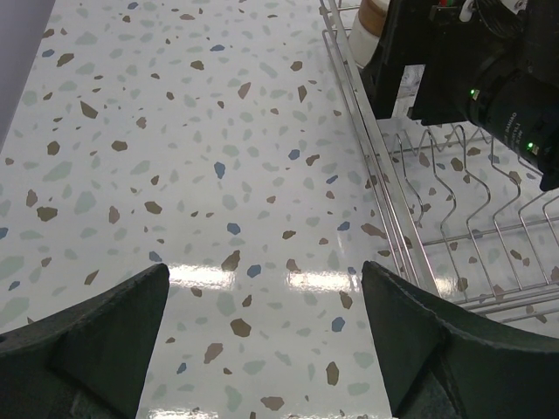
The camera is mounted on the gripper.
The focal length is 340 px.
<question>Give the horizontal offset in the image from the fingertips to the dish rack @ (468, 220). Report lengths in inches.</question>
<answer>8.6 inches right</answer>
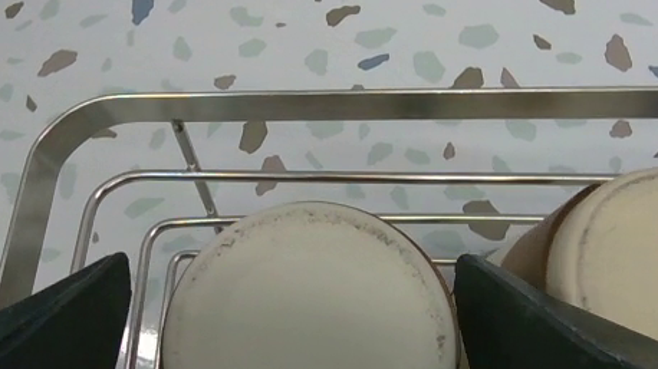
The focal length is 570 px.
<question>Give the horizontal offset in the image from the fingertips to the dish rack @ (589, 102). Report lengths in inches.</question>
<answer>3.0 inches right</answer>
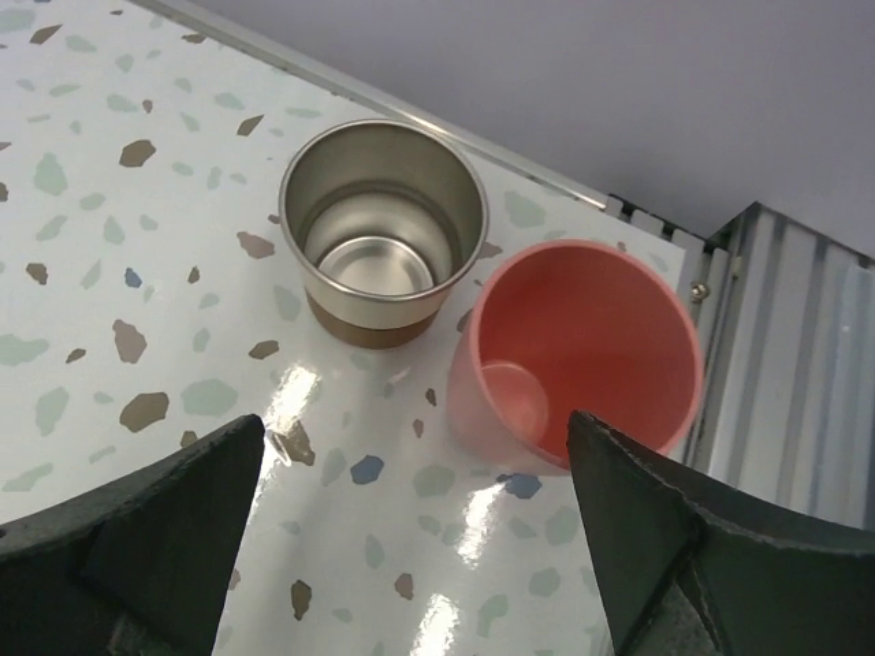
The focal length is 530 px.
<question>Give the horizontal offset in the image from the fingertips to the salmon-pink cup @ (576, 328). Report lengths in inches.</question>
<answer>2.5 inches right</answer>
